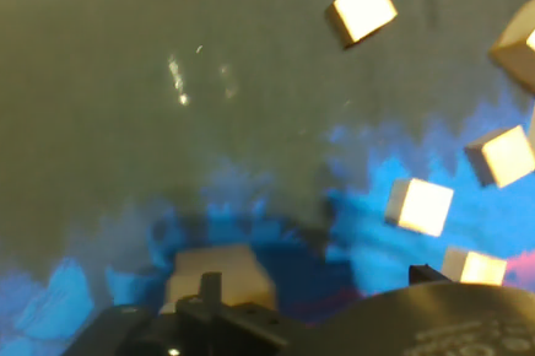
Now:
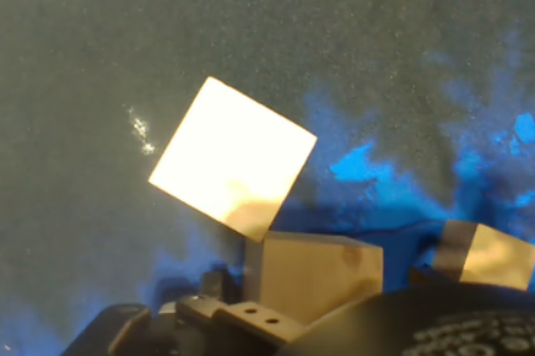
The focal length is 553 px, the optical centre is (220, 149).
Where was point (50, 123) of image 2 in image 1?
[426, 6]
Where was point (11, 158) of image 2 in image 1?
[400, 25]
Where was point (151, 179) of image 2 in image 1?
[528, 41]
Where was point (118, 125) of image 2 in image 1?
[468, 14]
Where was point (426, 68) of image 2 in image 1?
out of view
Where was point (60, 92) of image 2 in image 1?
out of view
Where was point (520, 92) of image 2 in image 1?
out of view
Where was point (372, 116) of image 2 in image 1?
out of view
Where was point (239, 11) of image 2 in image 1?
out of view
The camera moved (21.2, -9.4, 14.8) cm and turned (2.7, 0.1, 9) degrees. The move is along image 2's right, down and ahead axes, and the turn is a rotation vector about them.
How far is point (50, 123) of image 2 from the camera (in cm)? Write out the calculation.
In image 1: (426, 6)
Lens distortion: small
With the camera's turn undone = (426, 6) rotated by (-2.7, -0.1, -9) degrees = (400, 4)
Disparity in x = 400 - 50 = 350 px
Pixels from centre = 400 - 220 = 180 px
Depth = (focal length × move right - pixels from centre × move ahead) / disparity = (553 × 21.2 - 180 × 14.8) / 350 = (11723.6 - 2664) / 350 = 9059.6 / 350 = 25.9 cm
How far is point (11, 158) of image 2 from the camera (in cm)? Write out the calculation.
In image 1: (400, 25)
Lens distortion: small
With the camera's turn undone = (400, 25) rotated by (-2.7, -0.1, -9) degrees = (378, 26)
Disparity in x = 378 - 11 = 367 px
Pixels from centre = 378 - 220 = 158 px
Depth = (focal length × move right - pixels from centre × move ahead) / disparity = (553 × 21.2 - 158 × 14.8) / 367 = (11723.6 - 2338.4) / 367 = 9385.2 / 367 = 25.6 cm
